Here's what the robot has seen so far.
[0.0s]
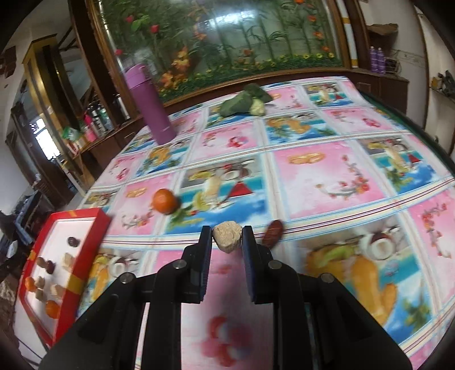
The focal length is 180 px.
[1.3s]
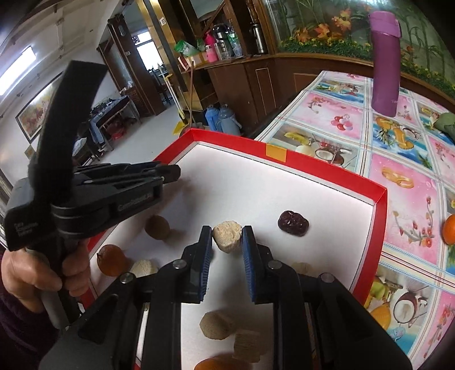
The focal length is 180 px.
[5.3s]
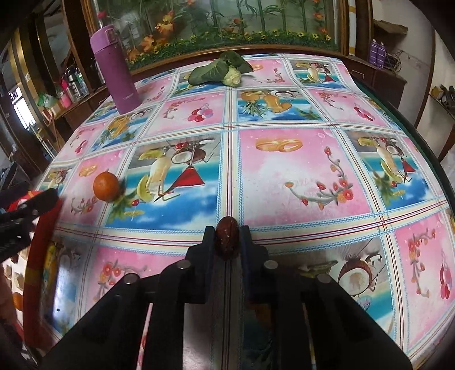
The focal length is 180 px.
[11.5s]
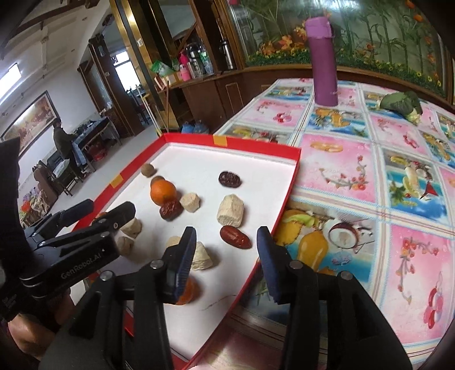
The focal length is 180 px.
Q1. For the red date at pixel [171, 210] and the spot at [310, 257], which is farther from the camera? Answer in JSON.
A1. {"result": "red date at pixel [171, 210]"}

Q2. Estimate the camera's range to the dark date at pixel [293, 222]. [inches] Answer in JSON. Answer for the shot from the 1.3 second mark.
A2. {"result_in": 5.2}

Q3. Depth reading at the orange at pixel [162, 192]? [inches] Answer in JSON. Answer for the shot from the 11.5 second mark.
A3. {"result_in": 7.7}

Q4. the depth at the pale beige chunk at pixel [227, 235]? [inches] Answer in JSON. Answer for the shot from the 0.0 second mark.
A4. {"result_in": 4.8}

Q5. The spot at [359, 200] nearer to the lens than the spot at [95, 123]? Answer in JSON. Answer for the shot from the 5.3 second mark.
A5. {"result": true}

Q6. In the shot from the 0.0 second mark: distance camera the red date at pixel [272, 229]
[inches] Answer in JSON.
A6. {"result_in": 5.9}

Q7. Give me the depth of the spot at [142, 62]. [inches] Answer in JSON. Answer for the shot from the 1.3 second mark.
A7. {"result_in": 98.5}

